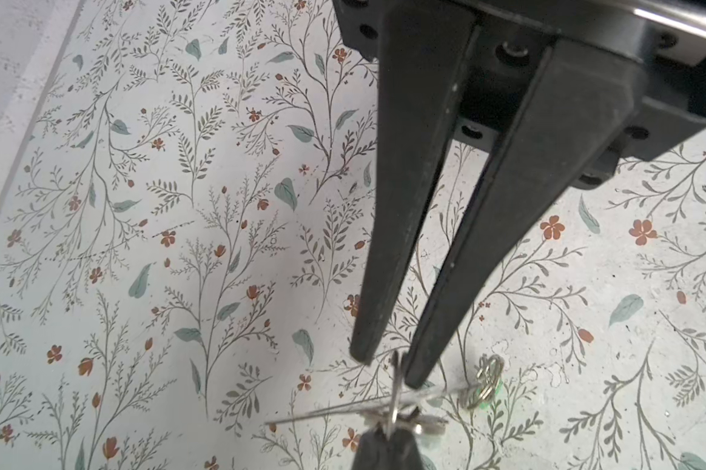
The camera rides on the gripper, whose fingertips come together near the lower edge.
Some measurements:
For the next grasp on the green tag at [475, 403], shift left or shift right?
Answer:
right
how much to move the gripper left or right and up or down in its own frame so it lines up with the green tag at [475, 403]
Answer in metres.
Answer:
right 0.066 metres / down 0.153 metres
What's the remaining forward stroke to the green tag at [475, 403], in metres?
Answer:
0.144 metres
